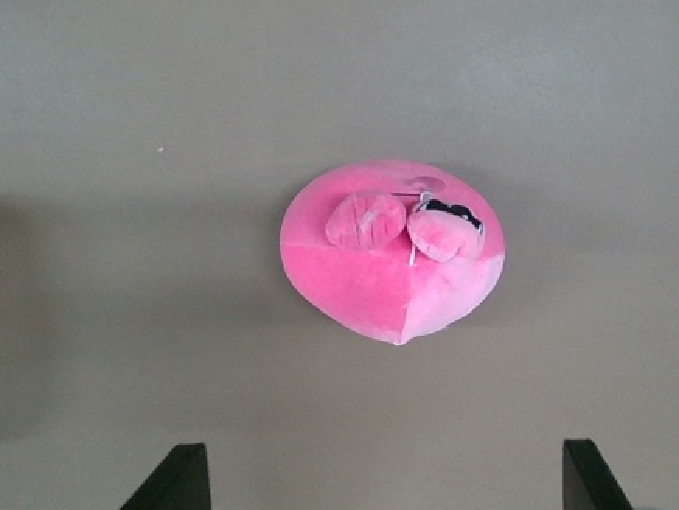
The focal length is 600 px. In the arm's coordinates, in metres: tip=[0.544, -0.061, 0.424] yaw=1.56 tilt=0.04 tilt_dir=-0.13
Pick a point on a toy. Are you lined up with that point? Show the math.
Toy: pixel (393, 246)
Spot straight below the gripper: (409, 260)
Gap right in the picture ~ -0.011 m
Gap up in the picture ~ 0.011 m
Picture right, in the arm's axes = (cos(yaw), sin(yaw)) = (cos(1.56), sin(1.56)) = (0.011, 1.000)
Picture up, in the arm's axes = (-sin(yaw), cos(yaw)) = (-1.000, 0.011)
Move = gap right * picture right + gap up * picture up = -0.011 * (0.011, 1.000) + 0.011 * (-1.000, 0.011) = (-0.011, -0.011) m
Target = tip + move = (0.544, -0.061) + (-0.011, -0.011) = (0.533, -0.072) m
Distance to move = sqrt((-0.011)**2 + (-0.011)**2) = 0.016 m
Lined up (within 0.02 m)? 0.016 < 0.02, so yes
